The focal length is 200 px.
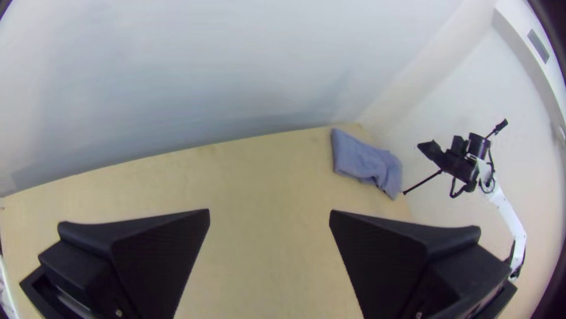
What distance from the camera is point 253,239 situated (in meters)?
0.37

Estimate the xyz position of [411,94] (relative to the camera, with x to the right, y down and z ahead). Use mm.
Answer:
(1008, -488, 1120)

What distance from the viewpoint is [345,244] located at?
0.288 feet

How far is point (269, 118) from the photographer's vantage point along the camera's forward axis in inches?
26.92

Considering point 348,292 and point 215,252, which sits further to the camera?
point 348,292

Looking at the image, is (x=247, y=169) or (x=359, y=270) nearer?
(x=359, y=270)

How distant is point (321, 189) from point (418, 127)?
1647mm

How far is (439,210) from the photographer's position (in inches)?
53.40

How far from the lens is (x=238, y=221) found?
377mm

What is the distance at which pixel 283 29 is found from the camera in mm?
376

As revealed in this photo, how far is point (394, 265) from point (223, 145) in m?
0.43

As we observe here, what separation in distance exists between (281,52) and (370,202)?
48.7 centimetres

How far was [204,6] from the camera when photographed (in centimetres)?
25.8

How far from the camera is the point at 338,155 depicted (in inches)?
22.01

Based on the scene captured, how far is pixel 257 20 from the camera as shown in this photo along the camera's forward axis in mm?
331

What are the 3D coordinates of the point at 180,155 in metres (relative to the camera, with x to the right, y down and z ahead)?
(-0.185, -0.016, 0.397)

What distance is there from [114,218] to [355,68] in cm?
80.9

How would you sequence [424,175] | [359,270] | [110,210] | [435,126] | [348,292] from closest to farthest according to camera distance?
[359,270] < [110,210] < [348,292] < [435,126] < [424,175]

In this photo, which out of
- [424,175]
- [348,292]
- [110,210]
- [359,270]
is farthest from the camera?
[424,175]

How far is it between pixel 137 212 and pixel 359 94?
2.983ft

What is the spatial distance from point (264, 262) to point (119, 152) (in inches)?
18.48

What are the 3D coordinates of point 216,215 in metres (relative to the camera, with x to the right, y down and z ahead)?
(-0.098, 0.098, 0.366)
